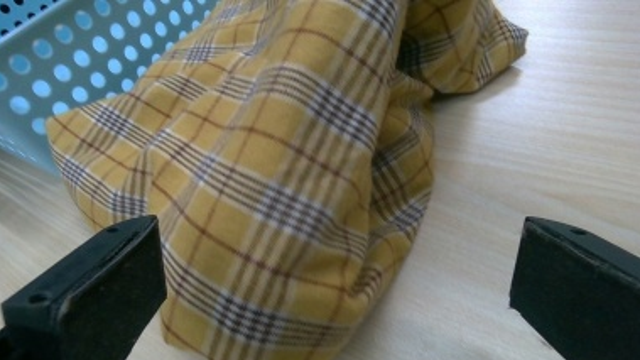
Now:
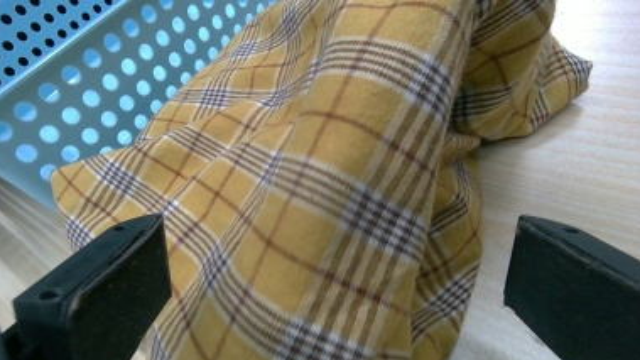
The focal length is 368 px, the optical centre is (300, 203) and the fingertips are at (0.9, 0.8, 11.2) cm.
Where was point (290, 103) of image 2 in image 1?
[268, 46]
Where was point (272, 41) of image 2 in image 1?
[253, 3]
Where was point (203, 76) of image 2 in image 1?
[189, 39]
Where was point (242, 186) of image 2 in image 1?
[227, 109]
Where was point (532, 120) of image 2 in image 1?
[478, 78]
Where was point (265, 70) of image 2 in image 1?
[247, 26]
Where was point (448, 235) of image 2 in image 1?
[403, 163]
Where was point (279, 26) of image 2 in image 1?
out of view
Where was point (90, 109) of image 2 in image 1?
[80, 67]
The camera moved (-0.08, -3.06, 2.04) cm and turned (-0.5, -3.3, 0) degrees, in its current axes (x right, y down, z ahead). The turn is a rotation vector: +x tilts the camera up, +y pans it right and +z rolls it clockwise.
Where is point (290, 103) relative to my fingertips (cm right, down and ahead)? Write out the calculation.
In image 1: (268, 46)
Lens distortion: small
Without the rotation = (268, 46) rotated by (0.5, 3.3, 0) degrees = (289, 43)
Parallax in y = 43 - 103 = -60 px
Pixels from centre = 43 - 203 = -160 px
Depth = (focal length × move down - pixels from centre × move ahead) / parallax = (368 × (-3.06) - (-160) × 2.04) / (-60) = (-1126.08 - (-326.4)) / (-60) = -799.68 / (-60) = 13.3 cm
Right of the camera = (x - centre x) × depth / focal length = (290 - 300) × 13.3 / 368 = -0.4 cm
Down from the camera = (y - centre y) × depth / focal length = (103 - 203) × 13.3 / 368 = -3.6 cm
From the fingertips = (right, down, depth) - fingertips = (-0.4, -3.6, 13.3) - (0.9, 0.8, 11.2) = (-1.3, -4.4, 2.1) cm
Between the fingers? no
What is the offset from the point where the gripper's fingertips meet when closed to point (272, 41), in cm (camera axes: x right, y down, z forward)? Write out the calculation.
In image 1: (253, 3)
Lens distortion: small
Without the rotation = (253, 3) rotated by (0.5, 3.3, 0) degrees = (274, 0)
Parallax in y = 0 - 41 = -41 px
Pixels from centre = 0 - 203 = -203 px
Depth = (focal length × move down - pixels from centre × move ahead) / parallax = (368 × (-3.06) - (-203) × 2.04) / (-41) = (-1126.08 - (-414.12)) / (-41) = -711.96 / (-41) = 17.4 cm
Right of the camera = (x - centre x) × depth / focal length = (272 - 300) × 17.4 / 368 = -1.3 cm
Down from the camera = (y - centre y) × depth / focal length = (41 - 203) × 17.4 / 368 = -7.7 cm
From the fingertips = (right, down, depth) - fingertips = (-1.3, -7.7, 17.4) - (0.9, 0.8, 11.2) = (-2.2, -8.5, 6.2) cm
Between the fingers? no
